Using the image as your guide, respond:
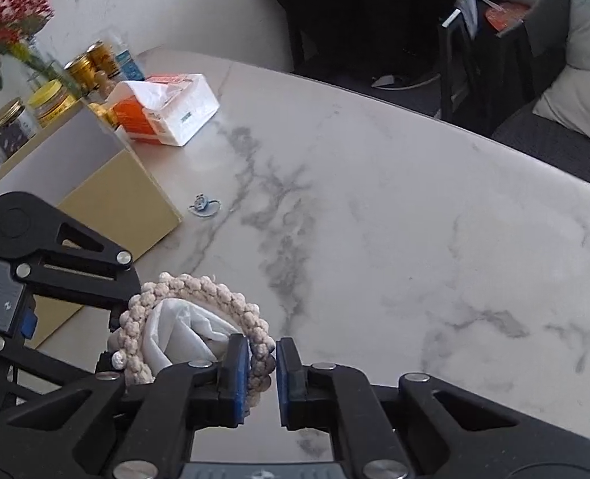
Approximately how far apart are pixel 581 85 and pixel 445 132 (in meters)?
0.584

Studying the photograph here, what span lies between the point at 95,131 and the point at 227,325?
1.724 feet

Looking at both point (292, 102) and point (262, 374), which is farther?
point (292, 102)

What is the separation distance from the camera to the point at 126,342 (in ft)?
0.438

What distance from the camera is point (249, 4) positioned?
1040 mm

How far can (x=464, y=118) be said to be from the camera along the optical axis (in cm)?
92.6

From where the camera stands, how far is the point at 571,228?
0.306 metres

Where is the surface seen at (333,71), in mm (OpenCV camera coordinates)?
(114, -473, 1133)

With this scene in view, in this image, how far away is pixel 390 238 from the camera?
36.4 centimetres

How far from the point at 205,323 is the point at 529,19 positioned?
91.8cm

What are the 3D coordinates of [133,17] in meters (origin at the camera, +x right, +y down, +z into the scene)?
(-0.378, -0.539, 0.869)

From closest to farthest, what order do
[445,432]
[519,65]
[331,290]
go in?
1. [445,432]
2. [331,290]
3. [519,65]

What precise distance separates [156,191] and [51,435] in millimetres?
387

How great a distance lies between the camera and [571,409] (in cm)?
22.4

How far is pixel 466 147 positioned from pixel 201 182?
0.305m

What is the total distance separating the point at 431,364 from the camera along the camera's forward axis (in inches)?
11.08

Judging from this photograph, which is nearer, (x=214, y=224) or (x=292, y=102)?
(x=214, y=224)

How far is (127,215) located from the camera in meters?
0.411

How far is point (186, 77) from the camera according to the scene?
562 mm

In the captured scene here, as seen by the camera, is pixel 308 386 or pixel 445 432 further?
pixel 308 386

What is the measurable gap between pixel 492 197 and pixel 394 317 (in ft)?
0.482

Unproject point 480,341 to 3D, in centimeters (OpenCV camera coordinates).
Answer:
(13.4, 7.2, 27.9)

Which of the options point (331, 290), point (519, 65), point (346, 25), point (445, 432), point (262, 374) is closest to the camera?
point (445, 432)
